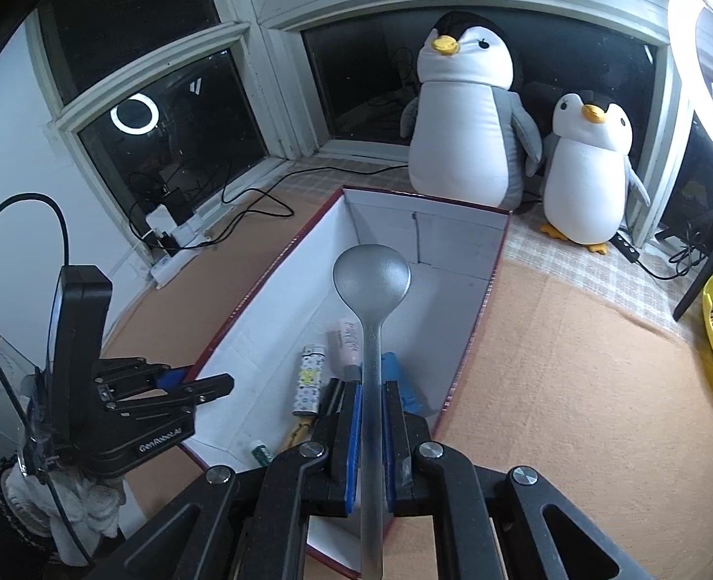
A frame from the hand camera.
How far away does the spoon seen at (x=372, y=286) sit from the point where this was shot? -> approximately 13.8 cm
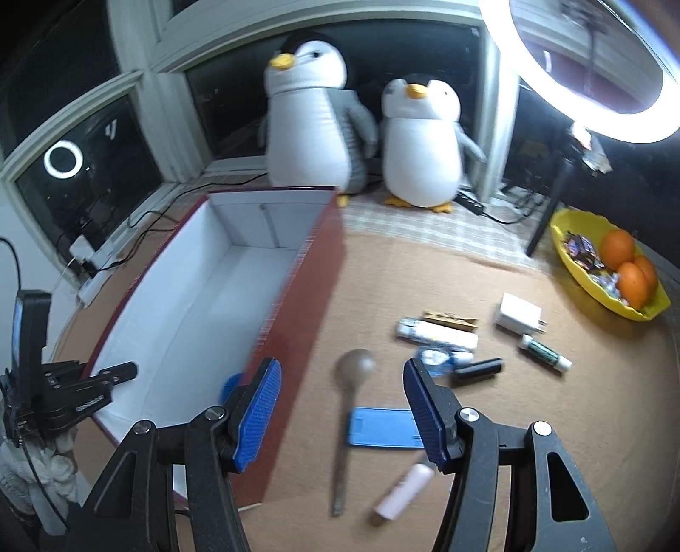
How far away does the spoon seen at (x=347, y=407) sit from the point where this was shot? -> approximately 23.0 cm
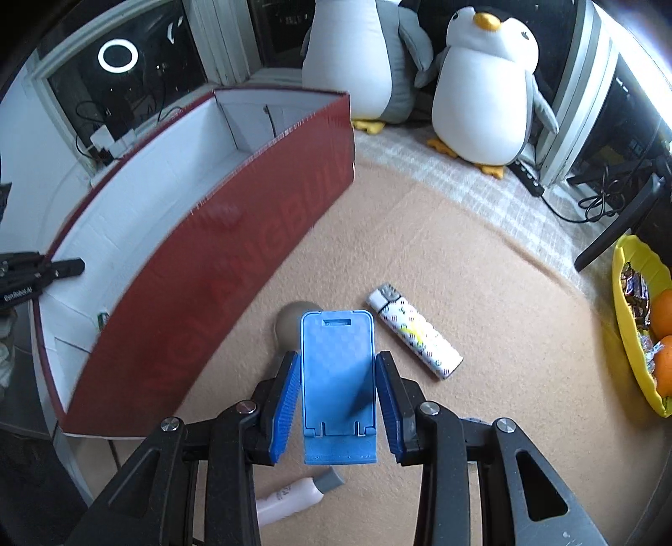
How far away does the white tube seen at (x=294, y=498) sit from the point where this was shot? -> approximately 12.5 cm
